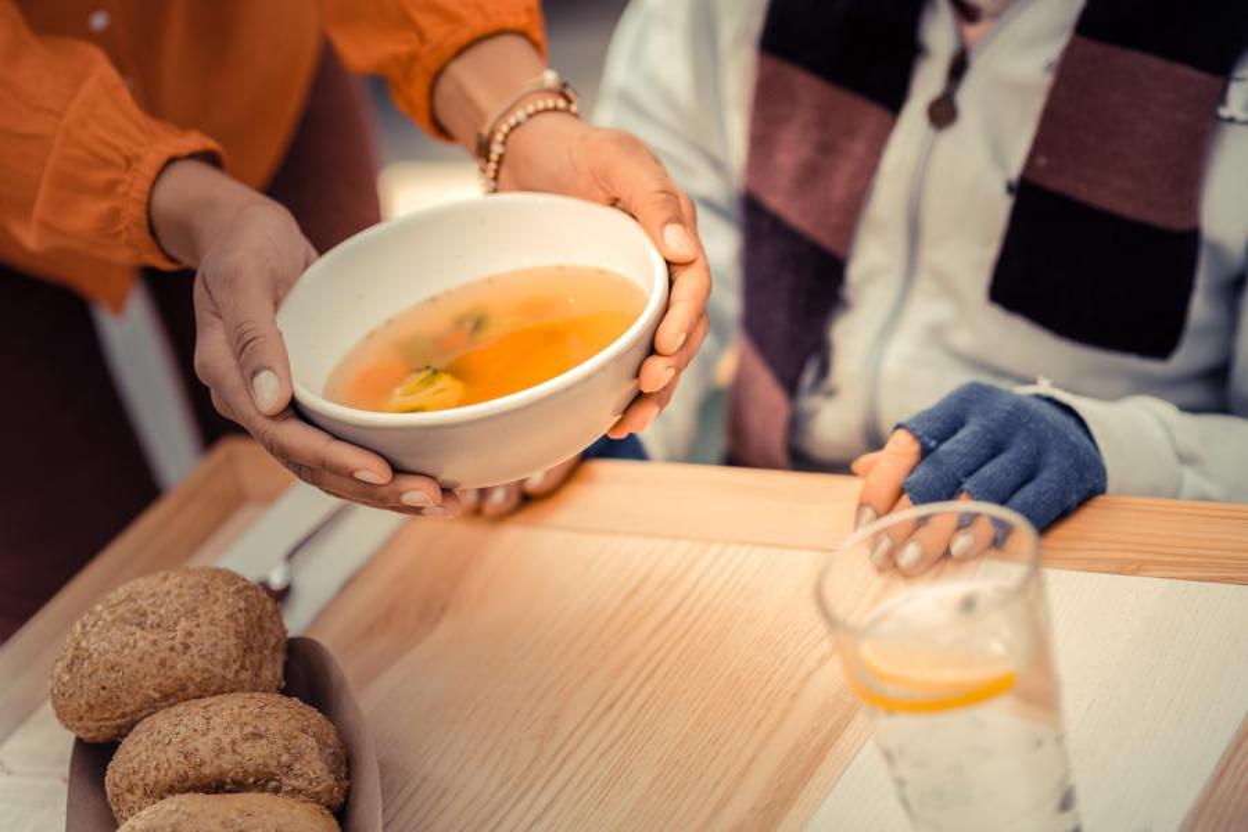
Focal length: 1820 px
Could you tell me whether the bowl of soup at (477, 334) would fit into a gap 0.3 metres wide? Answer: yes
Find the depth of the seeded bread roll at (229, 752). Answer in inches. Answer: I'd say 28.0 inches.
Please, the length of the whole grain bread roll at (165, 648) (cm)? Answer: Roughly 10.0 centimetres.
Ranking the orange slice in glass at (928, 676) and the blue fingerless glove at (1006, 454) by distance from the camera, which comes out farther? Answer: The blue fingerless glove, I'd say.
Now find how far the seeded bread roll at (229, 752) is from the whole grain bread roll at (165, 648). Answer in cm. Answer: Estimated: 6.7 centimetres.
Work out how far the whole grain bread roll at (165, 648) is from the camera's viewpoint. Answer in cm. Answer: Roughly 75.6 centimetres.
